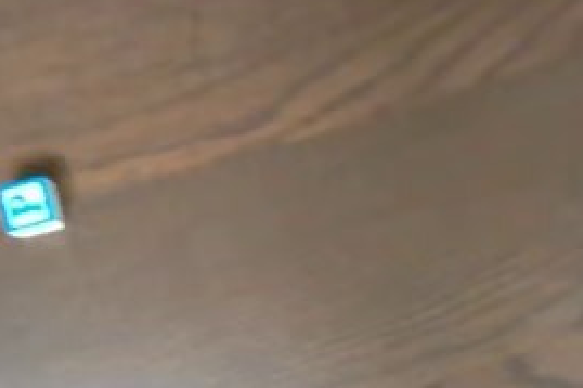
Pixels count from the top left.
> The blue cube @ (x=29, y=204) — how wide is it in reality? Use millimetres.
36 millimetres
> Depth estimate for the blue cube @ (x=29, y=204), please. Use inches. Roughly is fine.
17 inches
